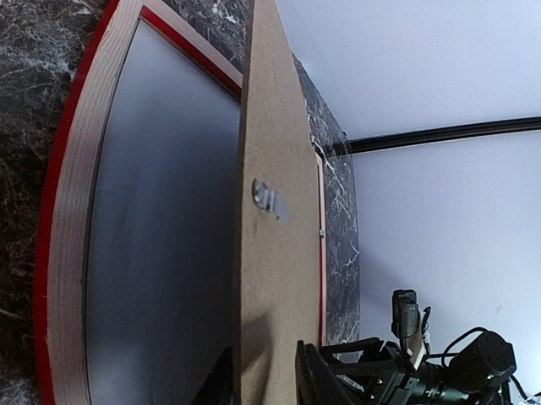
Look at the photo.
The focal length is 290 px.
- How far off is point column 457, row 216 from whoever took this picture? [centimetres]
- Approximately 67.3 centimetres.
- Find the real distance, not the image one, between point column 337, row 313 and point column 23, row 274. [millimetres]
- Estimated: 487 millimetres.
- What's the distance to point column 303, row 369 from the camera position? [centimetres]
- 7.6 centimetres.
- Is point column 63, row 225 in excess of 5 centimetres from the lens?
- Yes
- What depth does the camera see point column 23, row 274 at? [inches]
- About 3.4 inches from the camera.
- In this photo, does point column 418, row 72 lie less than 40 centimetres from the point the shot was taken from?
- No
